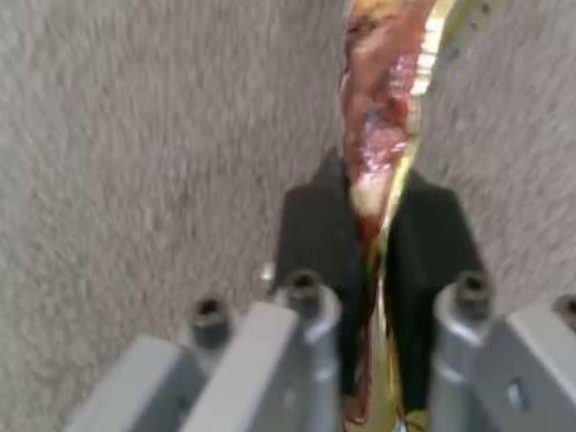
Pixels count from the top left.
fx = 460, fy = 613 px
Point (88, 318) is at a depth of 6.7 in.
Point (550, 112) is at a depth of 6.0 in.
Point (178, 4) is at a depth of 6.6 in.
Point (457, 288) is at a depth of 3.5 in.
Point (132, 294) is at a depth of 6.7 in.
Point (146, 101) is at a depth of 6.7 in.
